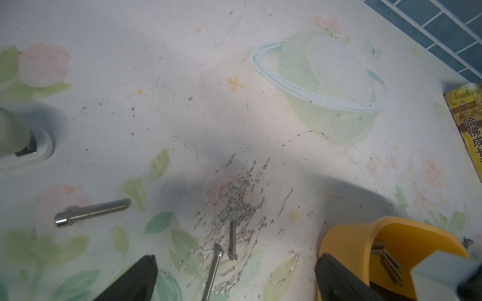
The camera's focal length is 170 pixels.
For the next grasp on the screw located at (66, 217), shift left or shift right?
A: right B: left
B
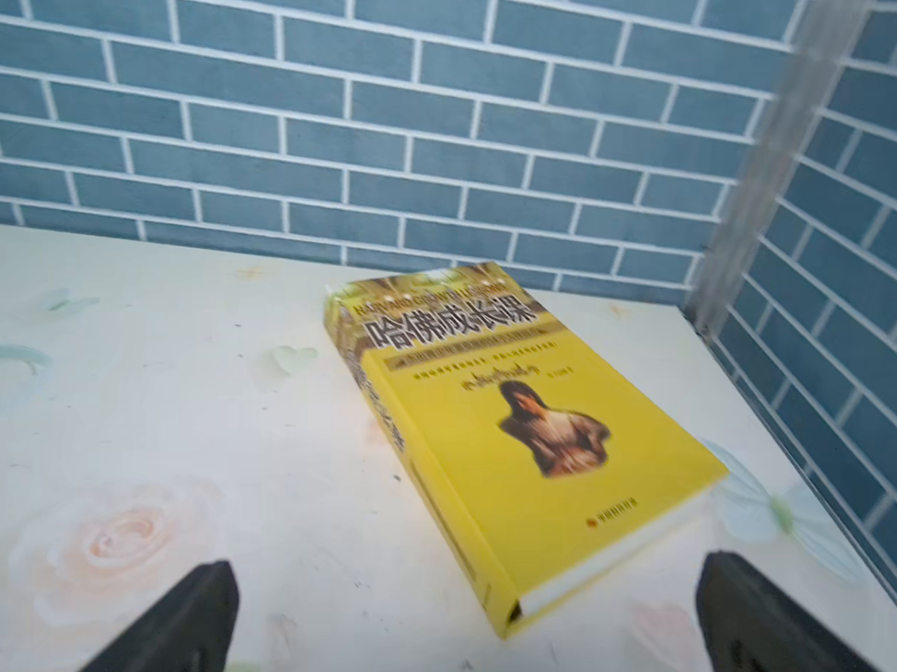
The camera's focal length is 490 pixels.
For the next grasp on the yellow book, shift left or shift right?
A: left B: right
B
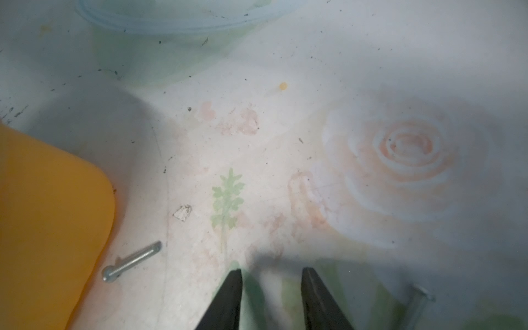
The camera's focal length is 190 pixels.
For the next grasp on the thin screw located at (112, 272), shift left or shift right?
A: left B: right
A
